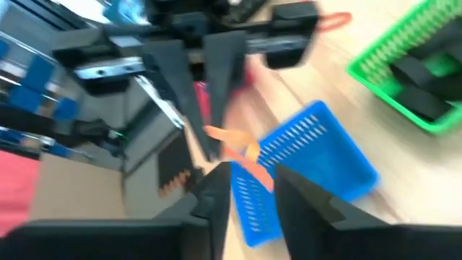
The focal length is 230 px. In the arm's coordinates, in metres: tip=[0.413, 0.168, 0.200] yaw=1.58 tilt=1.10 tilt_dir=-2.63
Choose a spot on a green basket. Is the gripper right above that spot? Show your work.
Green basket: at (435, 11)
Where the gripper would land: (380, 223)
Gap right in the image ≈ 0.118 m
Gap up in the image ≈ 0.194 m
Image right, in the arm's axes = (cos(yaw), sin(yaw)) = (cos(1.58), sin(1.58)) = (-0.009, 1.000)
Image up, in the arm's axes = (-sin(yaw), cos(yaw)) = (-1.000, -0.009)
Move = gap right × image right + gap up × image up = 0.118 × (-0.009, 1.000) + 0.194 × (-1.000, -0.009) = (-0.195, 0.116) m
New position = tip + move = (0.413, 0.168) + (-0.195, 0.116) = (0.218, 0.284) m
Distance to move = √((-0.195)² + 0.116²) = 0.227 m
Lined up (within 0.02 m)? 0.227 ≥ 0.02, so no
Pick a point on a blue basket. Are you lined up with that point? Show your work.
Blue basket: at (310, 144)
Where the gripper would land: (380, 223)
Gap right in the image ≈ -0.052 m
Gap up in the image ≈ 0.104 m
Image right, in the arm's axes = (cos(yaw), sin(yaw)) = (cos(1.58), sin(1.58)) = (-0.009, 1.000)
Image up, in the arm's axes = (-sin(yaw), cos(yaw)) = (-1.000, -0.009)
Move = gap right × image right + gap up × image up = -0.052 × (-0.009, 1.000) + 0.104 × (-1.000, -0.009) = (-0.104, -0.053) m
New position = tip + move = (0.413, 0.168) + (-0.104, -0.053) = (0.309, 0.115) m
Distance to move = √((-0.104)² + (-0.053)²) = 0.117 m
Lined up (within 0.02 m)? 0.117 ≥ 0.02, so no
